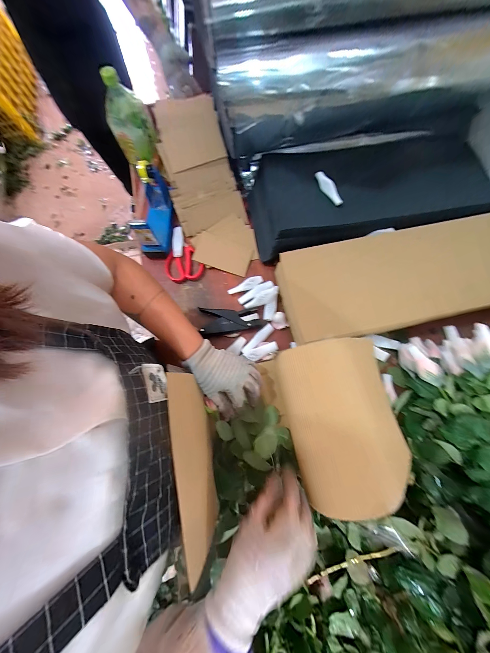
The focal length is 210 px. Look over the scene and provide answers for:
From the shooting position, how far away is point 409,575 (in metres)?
0.358

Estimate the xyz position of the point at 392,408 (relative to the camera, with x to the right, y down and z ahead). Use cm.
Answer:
(30.0, 16.6, 43.4)

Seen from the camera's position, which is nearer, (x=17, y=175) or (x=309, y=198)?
(x=309, y=198)

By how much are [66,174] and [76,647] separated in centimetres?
240.6

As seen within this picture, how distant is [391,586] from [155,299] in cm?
63.8

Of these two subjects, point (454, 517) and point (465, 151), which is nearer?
point (454, 517)

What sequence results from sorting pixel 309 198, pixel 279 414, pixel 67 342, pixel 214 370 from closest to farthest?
pixel 67 342
pixel 214 370
pixel 279 414
pixel 309 198

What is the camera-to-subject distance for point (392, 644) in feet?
1.134

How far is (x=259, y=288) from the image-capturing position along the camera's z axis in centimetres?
52.1

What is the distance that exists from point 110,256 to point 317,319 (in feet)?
1.316

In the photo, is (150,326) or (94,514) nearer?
(94,514)

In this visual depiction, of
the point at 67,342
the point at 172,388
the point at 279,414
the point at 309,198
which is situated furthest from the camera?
the point at 309,198

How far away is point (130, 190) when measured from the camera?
147.0cm

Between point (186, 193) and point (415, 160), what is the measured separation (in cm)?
54.9

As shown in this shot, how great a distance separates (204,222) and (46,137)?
2269mm

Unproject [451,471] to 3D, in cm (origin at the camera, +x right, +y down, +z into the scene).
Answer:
(37.9, 26.7, 39.2)

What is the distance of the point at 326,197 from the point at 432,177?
25.0 cm

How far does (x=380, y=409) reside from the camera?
1.194 feet

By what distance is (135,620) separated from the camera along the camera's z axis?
0.188m

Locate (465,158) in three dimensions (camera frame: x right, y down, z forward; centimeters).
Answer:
(52.4, -40.0, 50.7)

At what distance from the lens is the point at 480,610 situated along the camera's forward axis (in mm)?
332

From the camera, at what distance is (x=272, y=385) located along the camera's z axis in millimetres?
418

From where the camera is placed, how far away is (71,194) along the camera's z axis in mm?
1622
